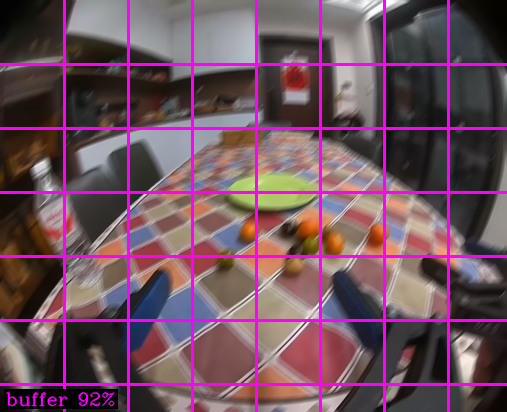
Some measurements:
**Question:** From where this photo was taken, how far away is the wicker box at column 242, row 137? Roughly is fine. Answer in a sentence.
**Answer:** The wicker box at column 242, row 137 appears at a camera distance of 110 centimeters.

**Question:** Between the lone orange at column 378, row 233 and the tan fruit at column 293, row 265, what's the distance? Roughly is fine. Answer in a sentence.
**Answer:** Measured in 3D, the distance from the lone orange at column 378, row 233 to the tan fruit at column 293, row 265 is 17 centimeters.

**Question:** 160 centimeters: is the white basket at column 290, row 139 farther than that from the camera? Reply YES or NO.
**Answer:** NO

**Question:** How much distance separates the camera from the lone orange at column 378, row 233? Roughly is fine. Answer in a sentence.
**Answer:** The lone orange at column 378, row 233 has a depth from the camera of 28 centimeters.

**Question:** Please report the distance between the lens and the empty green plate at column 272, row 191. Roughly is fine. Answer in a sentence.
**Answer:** The empty green plate at column 272, row 191 lies at roughly 50 centimeters from the camera.

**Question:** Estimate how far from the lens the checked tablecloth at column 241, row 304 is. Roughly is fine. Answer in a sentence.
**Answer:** Along the camera's viewing axis, the checked tablecloth at column 241, row 304 is 22 centimeters out.

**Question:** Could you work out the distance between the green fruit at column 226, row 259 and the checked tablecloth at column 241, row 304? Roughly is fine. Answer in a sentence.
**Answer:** The straight-line distance between the green fruit at column 226, row 259 and the checked tablecloth at column 241, row 304 is 7 centimeters.

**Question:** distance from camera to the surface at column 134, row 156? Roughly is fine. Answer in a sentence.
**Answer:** The surface at column 134, row 156 has a depth from the camera of 102 centimeters.

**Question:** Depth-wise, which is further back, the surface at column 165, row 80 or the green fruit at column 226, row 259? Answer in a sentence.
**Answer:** Between the surface at column 165, row 80 and the green fruit at column 226, row 259, the one lying at greater depth is the surface at column 165, row 80.

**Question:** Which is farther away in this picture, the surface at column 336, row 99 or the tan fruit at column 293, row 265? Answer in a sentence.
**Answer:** Between the surface at column 336, row 99 and the tan fruit at column 293, row 265, the more distant from the lens is the surface at column 336, row 99.

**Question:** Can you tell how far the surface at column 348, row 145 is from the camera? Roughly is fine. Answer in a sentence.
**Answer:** In this image, the depth of the surface at column 348, row 145 is roughly 95 centimeters.

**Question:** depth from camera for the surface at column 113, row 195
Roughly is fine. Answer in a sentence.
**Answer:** The distance from the camera to the surface at column 113, row 195 is 75 centimeters.

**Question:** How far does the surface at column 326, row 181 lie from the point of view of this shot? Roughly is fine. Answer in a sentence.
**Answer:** Measured from the camera, the surface at column 326, row 181 is 56 centimeters away.

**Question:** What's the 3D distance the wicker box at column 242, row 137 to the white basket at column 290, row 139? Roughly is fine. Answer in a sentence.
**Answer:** The wicker box at column 242, row 137 and the white basket at column 290, row 139 are 30 centimeters apart.

